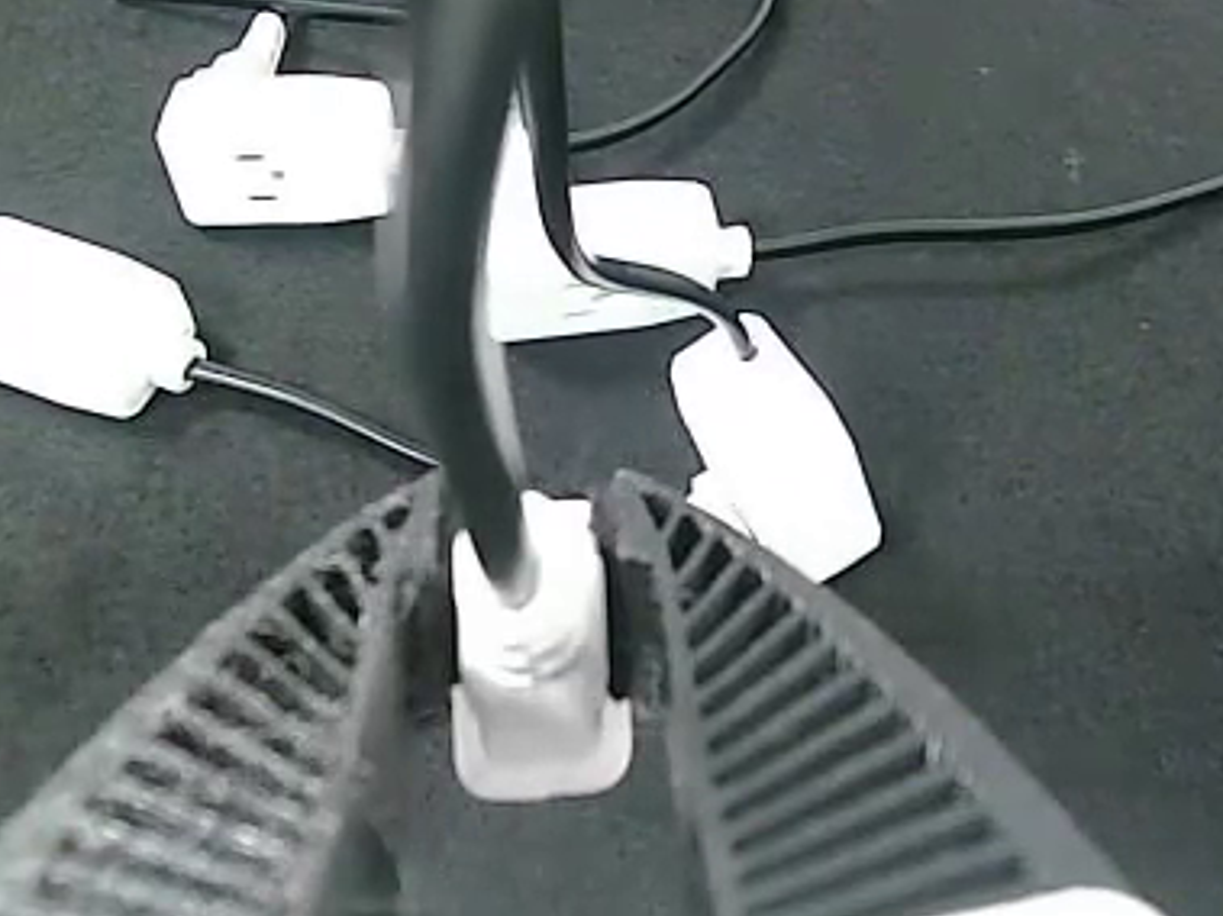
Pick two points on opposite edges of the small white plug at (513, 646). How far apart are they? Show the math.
Physical span ≈ 1.3 cm
Opposite edges: (459, 646), (608, 646)
Span in the image = 608 - 459 = 149 px
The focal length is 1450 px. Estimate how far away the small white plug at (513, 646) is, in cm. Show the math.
Distance from the camera = focal length × physical span / span in the image = 1450 × 1.3 / 149 = 12.7 cm
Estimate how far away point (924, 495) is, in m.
0.274
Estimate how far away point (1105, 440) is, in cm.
27.9
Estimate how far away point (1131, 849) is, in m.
0.239
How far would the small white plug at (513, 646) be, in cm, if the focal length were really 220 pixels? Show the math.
Distance from the camera = focal length × physical span / span in the image = 220 × 1.3 / 149 = 1.9 cm
